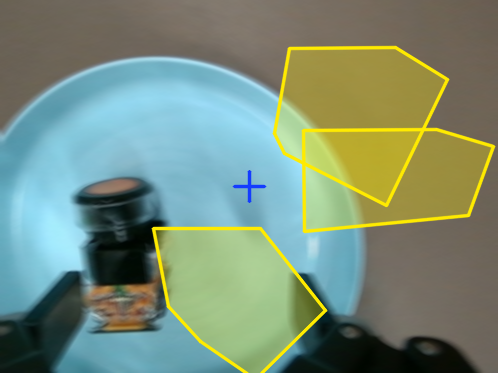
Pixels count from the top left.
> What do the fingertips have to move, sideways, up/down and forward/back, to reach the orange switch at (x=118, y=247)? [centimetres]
Left 3.0cm, up 2.4cm and back 0.8cm
